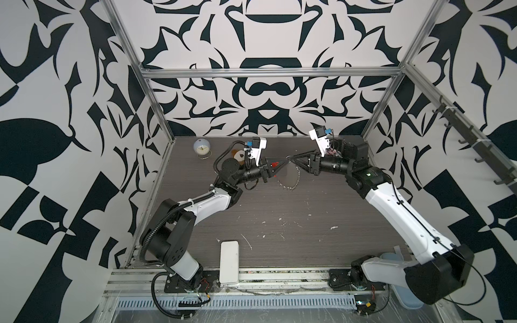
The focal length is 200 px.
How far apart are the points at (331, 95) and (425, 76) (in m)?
0.39
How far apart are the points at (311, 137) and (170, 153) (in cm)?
88.8
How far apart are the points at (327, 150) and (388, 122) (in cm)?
65.0
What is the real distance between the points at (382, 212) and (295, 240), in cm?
44.0
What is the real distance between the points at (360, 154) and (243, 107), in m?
0.73
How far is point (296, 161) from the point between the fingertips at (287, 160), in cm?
4.1
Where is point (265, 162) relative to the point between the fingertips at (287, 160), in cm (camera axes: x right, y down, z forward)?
-7.9, 0.7, -4.1
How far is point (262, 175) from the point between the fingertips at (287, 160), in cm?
10.9
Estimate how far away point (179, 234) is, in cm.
45.1
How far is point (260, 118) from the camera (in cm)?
118.4
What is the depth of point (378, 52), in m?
0.91
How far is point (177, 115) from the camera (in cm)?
116.4
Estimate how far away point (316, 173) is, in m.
0.62
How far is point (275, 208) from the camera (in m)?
0.94
